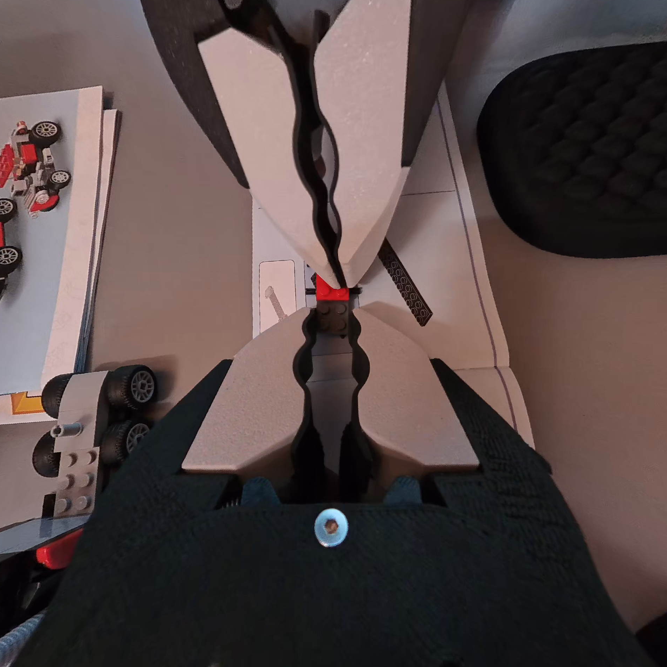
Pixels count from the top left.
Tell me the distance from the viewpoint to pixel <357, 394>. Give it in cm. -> 8.2
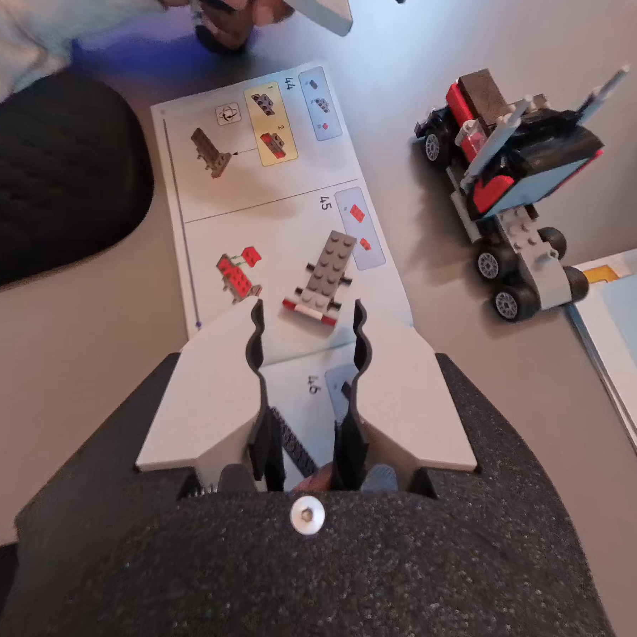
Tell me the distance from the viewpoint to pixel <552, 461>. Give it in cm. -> 15.2
